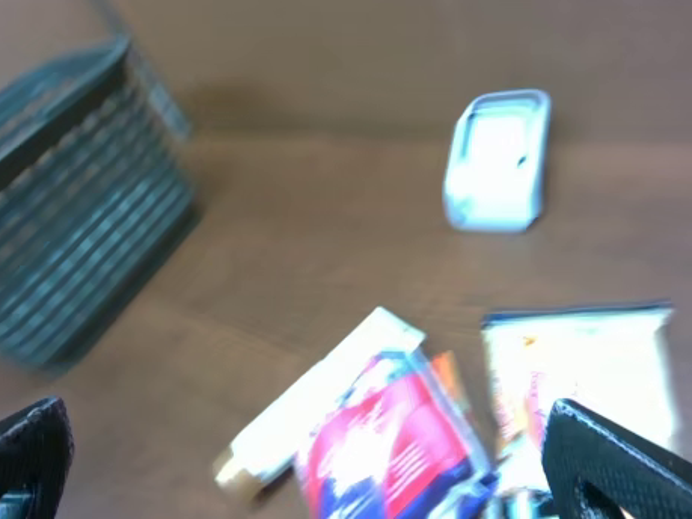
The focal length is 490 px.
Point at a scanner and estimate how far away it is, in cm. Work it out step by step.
Location: (499, 160)
Edges: (448, 155), (543, 164)
Size in pixels = √((543 - 448)² + (164 - 155)²) = 95 px
Real size ≈ 9.8 cm
Depth = focal length × real size / size in pixels = 490 × 9.8 / 95 = 50.5 cm
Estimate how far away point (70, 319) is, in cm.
64.2
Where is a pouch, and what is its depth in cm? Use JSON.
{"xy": [392, 427], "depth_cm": 34.5}
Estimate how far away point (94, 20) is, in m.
0.97
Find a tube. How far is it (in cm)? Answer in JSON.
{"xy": [324, 391], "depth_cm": 44.2}
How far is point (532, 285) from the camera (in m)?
0.48
